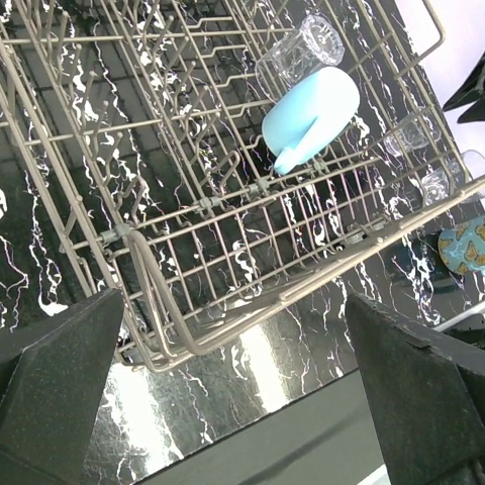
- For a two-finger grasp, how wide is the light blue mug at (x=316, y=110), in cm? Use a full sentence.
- The real width of the light blue mug at (x=316, y=110) is roughly 7.6 cm.
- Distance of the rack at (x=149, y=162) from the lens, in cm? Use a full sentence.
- Seen from the camera, the rack at (x=149, y=162) lies at a depth of 46.5 cm.
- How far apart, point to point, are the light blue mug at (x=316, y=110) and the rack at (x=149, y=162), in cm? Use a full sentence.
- A straight line from the light blue mug at (x=316, y=110) to the rack at (x=149, y=162) would be 20.1 cm long.
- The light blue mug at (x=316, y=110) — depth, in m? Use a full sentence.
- The estimated depth of the light blue mug at (x=316, y=110) from the camera is 0.433 m.
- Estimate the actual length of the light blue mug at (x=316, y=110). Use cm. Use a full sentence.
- At its longest, the light blue mug at (x=316, y=110) measures roughly 12.3 cm.
